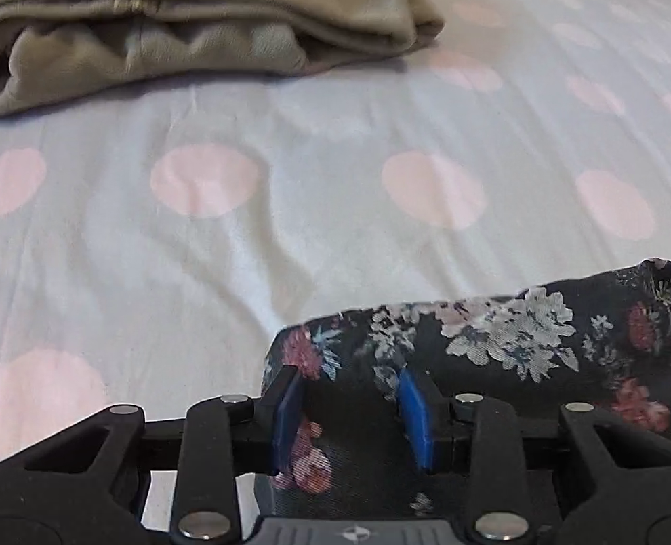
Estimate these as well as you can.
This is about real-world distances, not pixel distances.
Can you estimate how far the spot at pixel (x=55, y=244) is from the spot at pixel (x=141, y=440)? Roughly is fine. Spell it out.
Twenty-three centimetres

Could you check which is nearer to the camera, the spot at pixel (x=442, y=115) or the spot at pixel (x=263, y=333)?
The spot at pixel (x=263, y=333)

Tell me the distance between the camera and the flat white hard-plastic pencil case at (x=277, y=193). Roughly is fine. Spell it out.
Not in view

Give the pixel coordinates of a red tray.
Not in frame

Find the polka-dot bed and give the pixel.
(x=217, y=239)

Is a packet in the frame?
No

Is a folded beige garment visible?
Yes

